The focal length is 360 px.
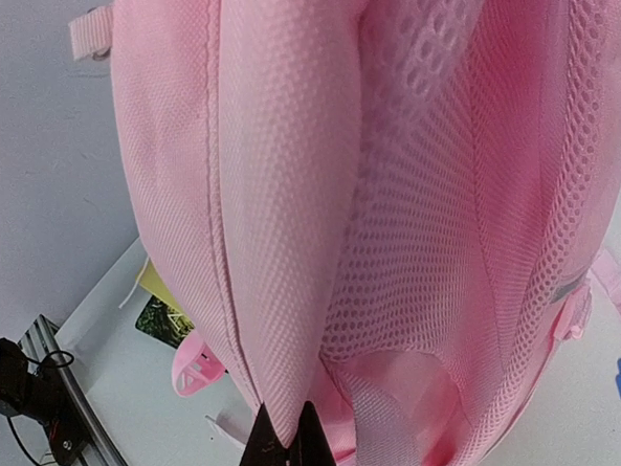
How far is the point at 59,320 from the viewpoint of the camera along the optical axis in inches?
21.66

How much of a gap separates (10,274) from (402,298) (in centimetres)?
64.3

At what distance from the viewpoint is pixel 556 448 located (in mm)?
228

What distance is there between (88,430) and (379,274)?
1.579 ft

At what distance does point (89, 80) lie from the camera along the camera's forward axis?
1.569 ft

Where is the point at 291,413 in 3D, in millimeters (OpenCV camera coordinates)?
(-4, 39, 72)

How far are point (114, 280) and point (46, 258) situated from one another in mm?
133

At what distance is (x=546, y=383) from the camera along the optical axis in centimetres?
27.0

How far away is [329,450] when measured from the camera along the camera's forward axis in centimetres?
6.9

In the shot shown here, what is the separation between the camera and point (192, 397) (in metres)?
0.38

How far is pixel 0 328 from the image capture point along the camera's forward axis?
46.0 centimetres

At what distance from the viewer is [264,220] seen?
0.06m

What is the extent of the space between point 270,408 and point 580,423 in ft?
1.08

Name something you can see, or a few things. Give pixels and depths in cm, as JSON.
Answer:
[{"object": "student bag", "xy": [282, 191], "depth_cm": 5.9}]

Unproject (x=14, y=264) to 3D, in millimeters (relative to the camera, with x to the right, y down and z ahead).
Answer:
(-496, 53, 462)

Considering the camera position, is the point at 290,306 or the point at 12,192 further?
the point at 12,192

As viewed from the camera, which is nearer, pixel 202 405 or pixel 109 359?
pixel 202 405

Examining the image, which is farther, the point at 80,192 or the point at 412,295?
the point at 80,192
